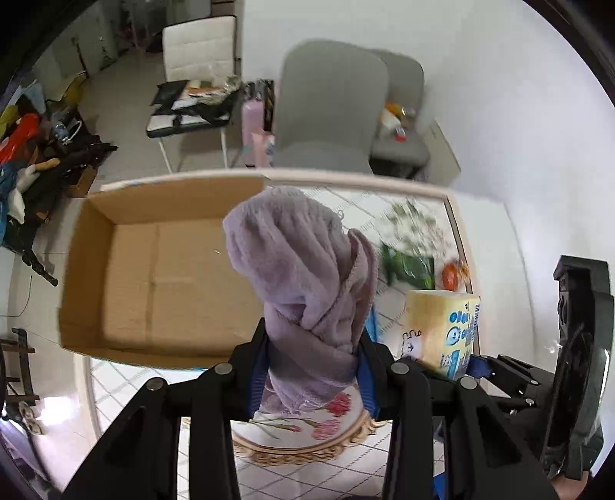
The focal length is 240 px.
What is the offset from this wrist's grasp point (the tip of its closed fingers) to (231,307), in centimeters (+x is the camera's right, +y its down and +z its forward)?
(-12.2, 3.7, 22.1)

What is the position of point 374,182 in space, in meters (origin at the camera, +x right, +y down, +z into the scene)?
(0.145, -0.176, 0.489)

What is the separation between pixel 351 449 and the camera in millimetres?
309

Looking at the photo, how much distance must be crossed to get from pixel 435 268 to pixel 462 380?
0.435m

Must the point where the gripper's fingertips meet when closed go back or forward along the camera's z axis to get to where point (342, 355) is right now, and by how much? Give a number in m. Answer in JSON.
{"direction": "back", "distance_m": 0.035}

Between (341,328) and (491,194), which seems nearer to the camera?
(341,328)

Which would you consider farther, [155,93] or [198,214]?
[155,93]

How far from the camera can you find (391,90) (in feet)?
3.063

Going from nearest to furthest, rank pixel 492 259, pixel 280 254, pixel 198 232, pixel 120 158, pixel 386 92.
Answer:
1. pixel 280 254
2. pixel 198 232
3. pixel 492 259
4. pixel 386 92
5. pixel 120 158

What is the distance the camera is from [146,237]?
14.14 inches

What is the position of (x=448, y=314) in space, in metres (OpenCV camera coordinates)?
(0.099, 0.037, 0.143)

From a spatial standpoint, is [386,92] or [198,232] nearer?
[198,232]

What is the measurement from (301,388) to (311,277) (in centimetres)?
5.7

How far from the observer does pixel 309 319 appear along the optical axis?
9.2cm

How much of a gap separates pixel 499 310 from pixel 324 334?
60.6cm

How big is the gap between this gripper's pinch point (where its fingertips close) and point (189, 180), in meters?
0.287

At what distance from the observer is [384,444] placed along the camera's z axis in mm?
318

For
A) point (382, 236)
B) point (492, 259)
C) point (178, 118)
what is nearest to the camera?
point (382, 236)

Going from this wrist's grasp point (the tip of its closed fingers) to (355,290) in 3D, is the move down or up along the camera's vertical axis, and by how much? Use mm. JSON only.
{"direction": "up", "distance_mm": 22}

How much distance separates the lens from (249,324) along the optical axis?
34.8 cm

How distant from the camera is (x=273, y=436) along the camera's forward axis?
0.301 metres

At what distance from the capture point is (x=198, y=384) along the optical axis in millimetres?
68

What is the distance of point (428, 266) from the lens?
0.417 meters

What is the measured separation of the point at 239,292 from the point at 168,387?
300mm

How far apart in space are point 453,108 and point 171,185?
46.21 inches

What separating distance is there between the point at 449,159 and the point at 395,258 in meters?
0.837

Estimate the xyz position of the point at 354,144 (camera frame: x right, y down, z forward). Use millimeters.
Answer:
(187, -482, 867)
